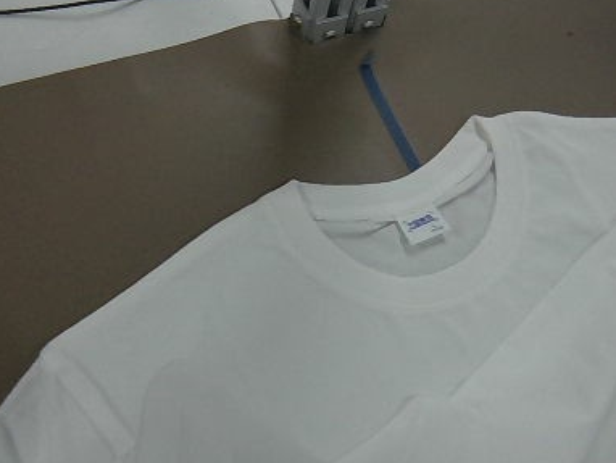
<question>What's the range from the camera to the spot at pixel [426, 360]? Use centimetres. Leave out the unit.</question>
<answer>45.7</answer>
<question>Depth of the spot at pixel [171, 25] minus depth of the spot at pixel [189, 249]? Use centimetres. Leave out the unit.</question>
<answer>21.7</answer>
<question>How far away from the viewer does the spot at pixel [408, 76] sit? Use centimetres. Leave out the unit.</question>
<answer>56.1</answer>
<question>Please identify which of the spot at pixel [500, 20] and the spot at pixel [347, 296] is nearest the camera.</question>
<answer>spot at pixel [347, 296]</answer>
